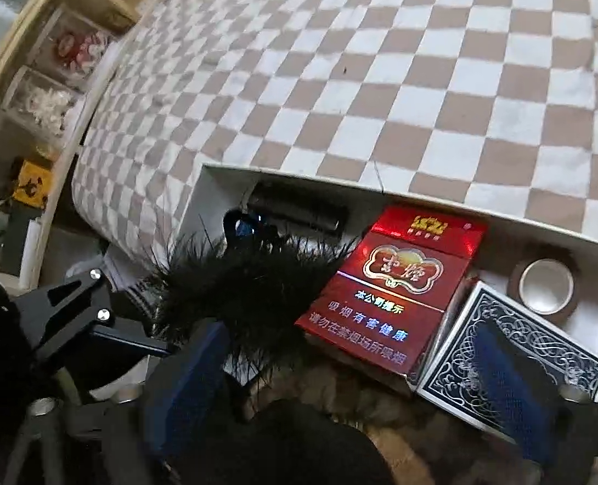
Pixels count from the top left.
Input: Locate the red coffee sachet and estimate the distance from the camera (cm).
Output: I can't see the red coffee sachet here.
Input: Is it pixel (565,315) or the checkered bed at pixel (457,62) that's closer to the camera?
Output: Pixel (565,315), by the look of it.
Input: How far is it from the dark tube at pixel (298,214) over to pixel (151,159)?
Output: approx 26.5 cm
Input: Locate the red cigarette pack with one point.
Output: (396,292)
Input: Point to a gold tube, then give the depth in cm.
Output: I don't see a gold tube.
